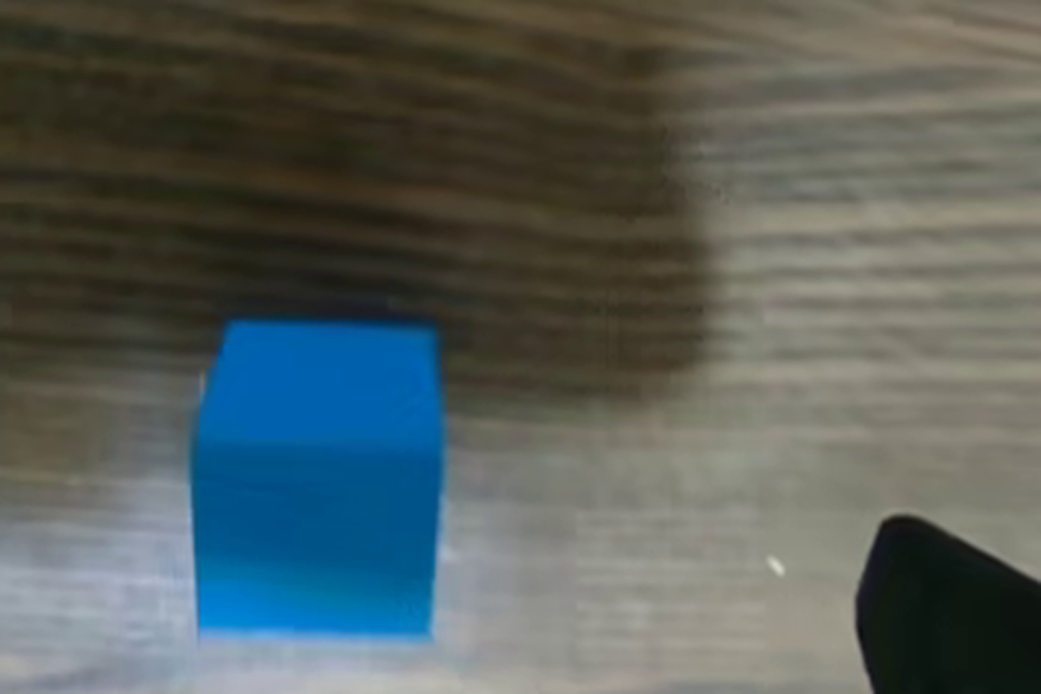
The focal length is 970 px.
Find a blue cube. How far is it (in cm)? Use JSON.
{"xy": [319, 477], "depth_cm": 9.7}
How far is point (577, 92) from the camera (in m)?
0.110
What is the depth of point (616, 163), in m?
0.113
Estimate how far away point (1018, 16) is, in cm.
11.0
